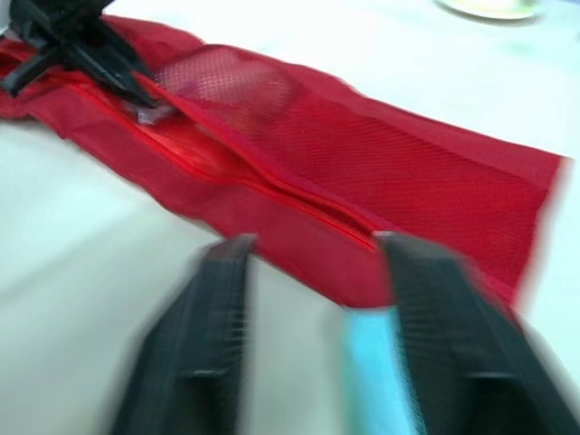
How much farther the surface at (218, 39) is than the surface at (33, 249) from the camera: one hundred seventy-eight millimetres.
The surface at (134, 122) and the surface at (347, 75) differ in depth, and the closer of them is the surface at (134, 122).
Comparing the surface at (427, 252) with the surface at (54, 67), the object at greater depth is the surface at (54, 67).
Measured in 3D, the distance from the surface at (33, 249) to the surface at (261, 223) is one hundred twenty-four millimetres.
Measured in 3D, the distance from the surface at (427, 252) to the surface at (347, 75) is three hundred twenty-one millimetres.
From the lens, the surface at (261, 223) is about two hundred forty-one millimetres away.
